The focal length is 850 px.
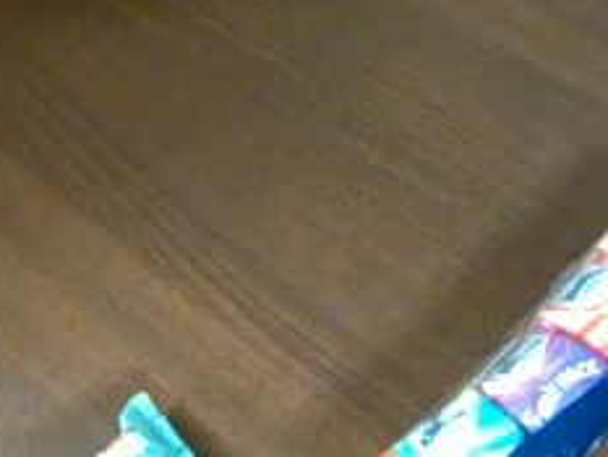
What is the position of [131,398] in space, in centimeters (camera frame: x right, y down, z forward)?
(-10.3, 10.1, 49.7)

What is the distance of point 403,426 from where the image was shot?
0.491 m

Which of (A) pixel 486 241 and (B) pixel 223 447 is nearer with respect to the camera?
(B) pixel 223 447

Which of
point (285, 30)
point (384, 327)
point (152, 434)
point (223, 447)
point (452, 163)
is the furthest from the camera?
point (285, 30)

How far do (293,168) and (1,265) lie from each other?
0.203 m

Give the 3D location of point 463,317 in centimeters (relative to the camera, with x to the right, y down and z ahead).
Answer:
(9.3, 5.3, 52.2)

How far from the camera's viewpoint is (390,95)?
1.956ft

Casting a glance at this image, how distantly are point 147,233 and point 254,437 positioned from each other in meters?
0.150

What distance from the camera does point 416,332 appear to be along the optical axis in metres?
0.517

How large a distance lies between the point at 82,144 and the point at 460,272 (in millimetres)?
267

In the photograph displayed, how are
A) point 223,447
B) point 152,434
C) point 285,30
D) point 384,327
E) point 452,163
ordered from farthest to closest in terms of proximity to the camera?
point 285,30 > point 452,163 > point 384,327 > point 223,447 > point 152,434

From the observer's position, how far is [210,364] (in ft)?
1.661

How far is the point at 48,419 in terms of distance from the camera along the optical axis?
19.28 inches

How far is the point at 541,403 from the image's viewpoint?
435mm

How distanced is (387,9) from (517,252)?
0.684ft

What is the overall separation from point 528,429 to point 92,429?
24.1 cm

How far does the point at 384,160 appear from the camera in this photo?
0.573 m

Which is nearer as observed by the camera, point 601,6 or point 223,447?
point 223,447

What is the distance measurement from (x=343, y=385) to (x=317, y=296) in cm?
5.8

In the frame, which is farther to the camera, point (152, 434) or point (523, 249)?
point (523, 249)

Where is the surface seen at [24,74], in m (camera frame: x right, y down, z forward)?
(-0.207, -0.114, 0.607)

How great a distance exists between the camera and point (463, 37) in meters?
0.618

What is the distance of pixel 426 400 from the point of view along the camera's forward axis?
19.60 inches
